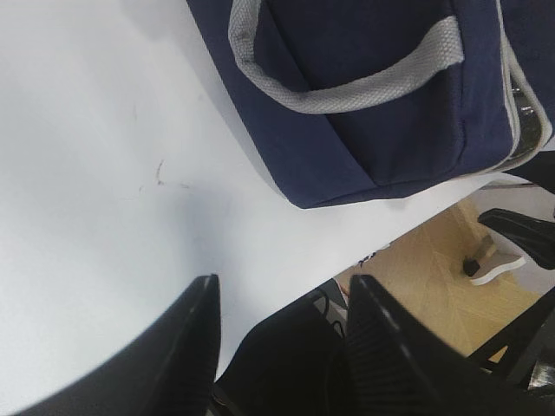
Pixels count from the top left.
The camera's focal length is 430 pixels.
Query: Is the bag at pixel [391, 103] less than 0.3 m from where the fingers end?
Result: Yes.
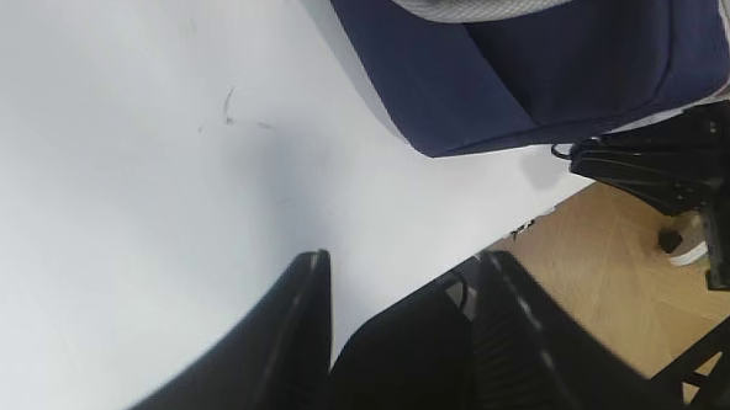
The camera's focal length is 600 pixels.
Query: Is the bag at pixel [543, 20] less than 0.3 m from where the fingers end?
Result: Yes.
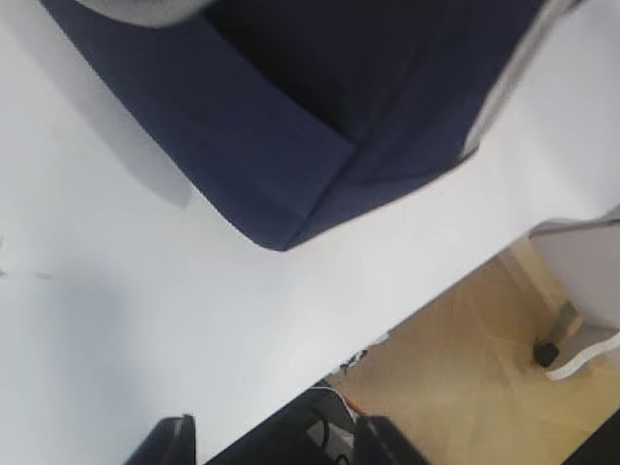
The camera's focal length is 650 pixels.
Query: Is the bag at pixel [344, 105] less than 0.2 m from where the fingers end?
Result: Yes.
